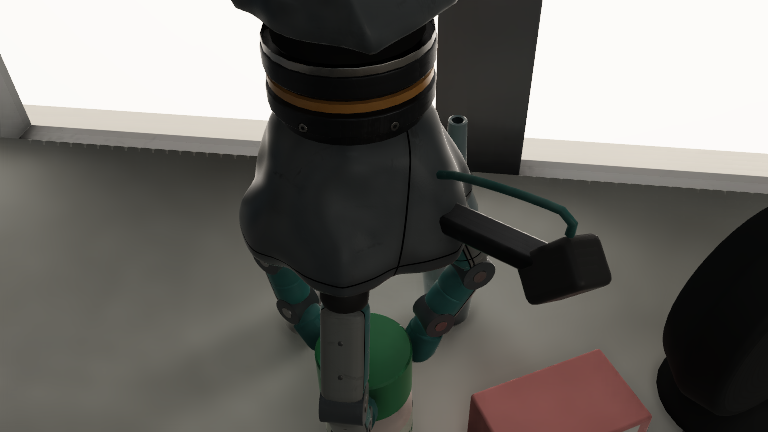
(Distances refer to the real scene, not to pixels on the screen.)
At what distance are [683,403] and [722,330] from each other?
0.109 meters

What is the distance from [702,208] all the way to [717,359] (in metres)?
0.270

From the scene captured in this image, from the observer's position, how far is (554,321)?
1.600 ft

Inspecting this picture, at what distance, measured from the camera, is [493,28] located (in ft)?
1.814

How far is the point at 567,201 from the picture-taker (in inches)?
23.08

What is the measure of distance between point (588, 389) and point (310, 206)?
0.737 ft

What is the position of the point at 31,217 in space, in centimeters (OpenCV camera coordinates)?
(-30.6, 0.1, 58.8)

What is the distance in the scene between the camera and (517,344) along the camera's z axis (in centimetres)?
47.3

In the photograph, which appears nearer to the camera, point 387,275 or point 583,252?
point 583,252

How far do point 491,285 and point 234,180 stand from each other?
257 mm

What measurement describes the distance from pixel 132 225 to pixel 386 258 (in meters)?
0.398

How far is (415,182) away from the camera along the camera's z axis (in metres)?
0.234

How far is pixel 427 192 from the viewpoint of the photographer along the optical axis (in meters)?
0.237

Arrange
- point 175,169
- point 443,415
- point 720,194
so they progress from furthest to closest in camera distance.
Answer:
point 175,169 → point 720,194 → point 443,415

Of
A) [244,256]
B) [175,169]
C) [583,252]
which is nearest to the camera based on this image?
[583,252]

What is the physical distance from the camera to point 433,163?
23.7cm

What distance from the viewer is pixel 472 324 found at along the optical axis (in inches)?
19.19

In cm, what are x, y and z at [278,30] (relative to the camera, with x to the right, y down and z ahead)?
(-3.2, -5.6, 20.5)

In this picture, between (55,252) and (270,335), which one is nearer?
(270,335)

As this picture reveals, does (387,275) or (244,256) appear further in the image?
(244,256)

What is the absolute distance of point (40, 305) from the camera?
1.678 feet

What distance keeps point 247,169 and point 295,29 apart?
0.443 metres

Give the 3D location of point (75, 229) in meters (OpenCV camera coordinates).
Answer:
(-0.262, 0.011, 0.575)
